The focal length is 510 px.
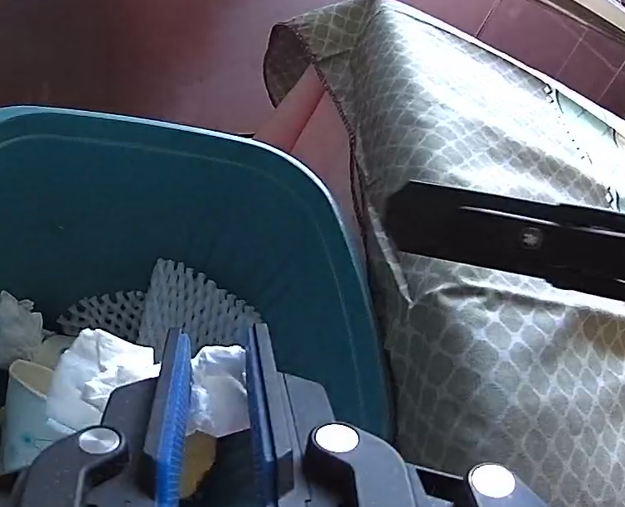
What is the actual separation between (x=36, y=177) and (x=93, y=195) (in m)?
0.03

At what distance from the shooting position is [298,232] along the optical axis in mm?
263

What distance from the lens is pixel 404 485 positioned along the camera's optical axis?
0.243ft

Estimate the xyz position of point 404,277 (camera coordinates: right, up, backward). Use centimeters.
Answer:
(3.6, -0.9, -20.0)

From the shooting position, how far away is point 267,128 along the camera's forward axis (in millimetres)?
444

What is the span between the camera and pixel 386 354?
19.7 centimetres

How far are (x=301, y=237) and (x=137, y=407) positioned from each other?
0.18 meters

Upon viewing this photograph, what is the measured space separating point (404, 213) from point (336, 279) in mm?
111

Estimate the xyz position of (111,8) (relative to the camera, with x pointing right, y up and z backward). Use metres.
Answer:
(-0.176, 0.223, -0.399)

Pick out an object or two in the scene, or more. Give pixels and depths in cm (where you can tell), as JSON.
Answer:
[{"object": "teal bin", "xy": [77, 176], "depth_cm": 23.4}, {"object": "white foam net", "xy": [195, 307]}, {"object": "paper cup", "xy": [29, 399], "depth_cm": 22.5}, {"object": "green-and-white patterned cloth", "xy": [502, 176], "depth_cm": 24.4}, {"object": "crumpled white tissue", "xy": [221, 391], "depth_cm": 12.2}]

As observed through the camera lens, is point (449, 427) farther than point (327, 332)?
No

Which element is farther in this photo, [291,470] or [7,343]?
[7,343]

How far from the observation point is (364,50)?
32.8 cm

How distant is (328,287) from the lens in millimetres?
241

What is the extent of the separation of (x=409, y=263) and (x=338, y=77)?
189 millimetres

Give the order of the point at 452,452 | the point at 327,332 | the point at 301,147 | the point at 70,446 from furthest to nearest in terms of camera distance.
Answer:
the point at 301,147
the point at 327,332
the point at 452,452
the point at 70,446

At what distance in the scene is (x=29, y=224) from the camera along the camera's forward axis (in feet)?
0.78

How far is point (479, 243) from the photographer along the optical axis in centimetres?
12.1
